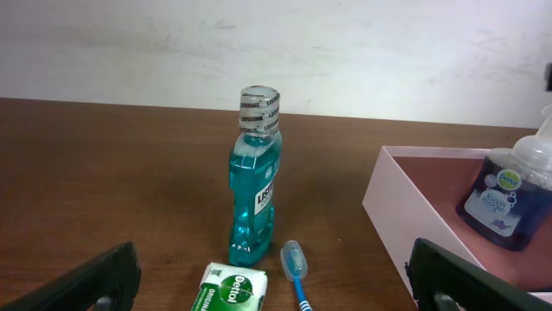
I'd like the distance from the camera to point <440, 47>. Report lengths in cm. approximately 58.0 cm
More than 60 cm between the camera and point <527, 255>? no
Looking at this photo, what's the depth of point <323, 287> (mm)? approximately 273 mm
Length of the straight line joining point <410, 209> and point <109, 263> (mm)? approximately 272 mm
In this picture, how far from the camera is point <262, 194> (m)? approximately 0.243 m
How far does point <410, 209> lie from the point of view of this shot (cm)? approximately 28.0 cm
